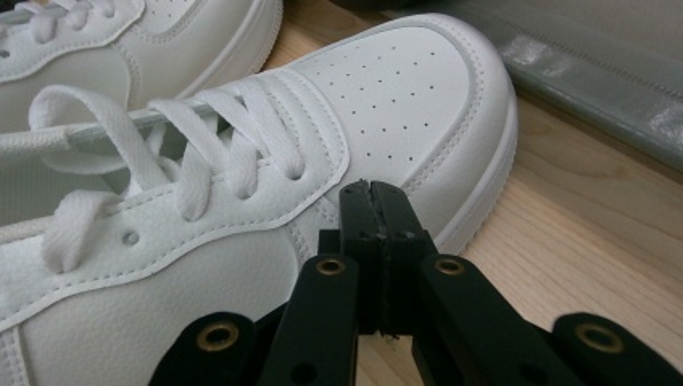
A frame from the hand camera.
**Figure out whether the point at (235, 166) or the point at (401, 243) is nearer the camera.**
The closer one is the point at (401, 243).

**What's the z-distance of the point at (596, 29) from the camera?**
Close to 16.8 cm.

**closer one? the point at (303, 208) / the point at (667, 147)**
The point at (303, 208), by the look of it.

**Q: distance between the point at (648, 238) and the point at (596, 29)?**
I'd say 10.4 cm.

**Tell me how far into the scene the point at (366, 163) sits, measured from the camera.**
Roughly 12.2 cm from the viewpoint.

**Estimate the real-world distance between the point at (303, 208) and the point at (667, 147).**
About 14.5 cm.

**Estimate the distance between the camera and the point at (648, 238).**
Around 13.2 cm.

